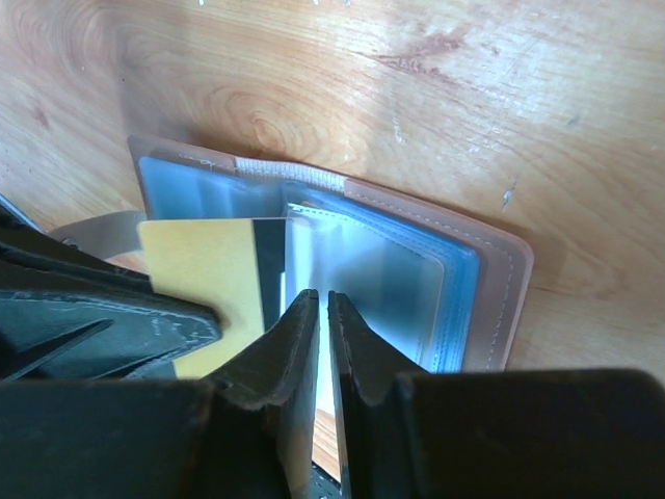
Q1. what is distance of pixel x=71, y=28 to the camera
Use inches.
A1. 8.0 inches from the camera.

Q2. Is the separation between pixel x=170, y=42 and the camera under 9.1 inches?
A2. yep

Q3. Pixel x=227, y=303 from pixel x=170, y=42, distance? Use inches.
A3. My estimate is 3.9 inches.

Q4. Determine whether pixel x=260, y=341 is positioned at a distance of less than 9 inches from the camera.
A4. yep

Q5. Quick one: depth of pixel x=502, y=245? Use inches.
A5. About 4.4 inches from the camera.

Q6. Pixel x=227, y=303: how much farther than pixel x=597, y=202? Use inches.
A6. Approximately 2.4 inches.

Q7. Give the 3D distance separating pixel x=246, y=57 and pixel x=260, y=341. Use inches.
A7. Somewhere around 3.7 inches.

Q8. Depth of pixel x=246, y=57 from the viewer? Use inches.
A8. Roughly 5.6 inches from the viewpoint.

